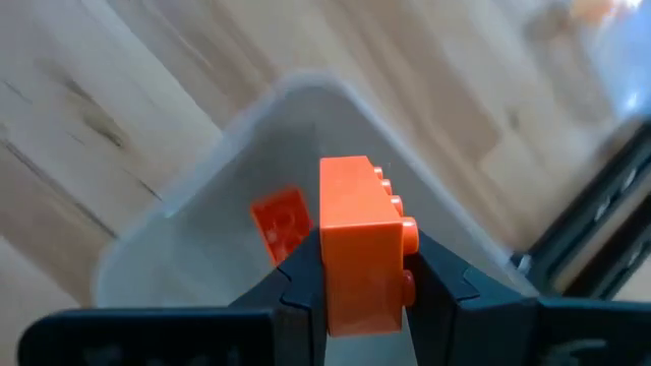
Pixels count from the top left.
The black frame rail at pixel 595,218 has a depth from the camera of 27.1 centimetres.
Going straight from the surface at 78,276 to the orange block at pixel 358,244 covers 20.4 centimetres.
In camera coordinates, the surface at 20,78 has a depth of 18.6 centimetres.
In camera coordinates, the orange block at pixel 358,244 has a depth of 7.9 centimetres.
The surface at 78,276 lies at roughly 19.8 centimetres from the camera.
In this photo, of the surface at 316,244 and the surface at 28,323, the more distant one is the surface at 28,323.
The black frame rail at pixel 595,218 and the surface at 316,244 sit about 28.7 centimetres from each other.
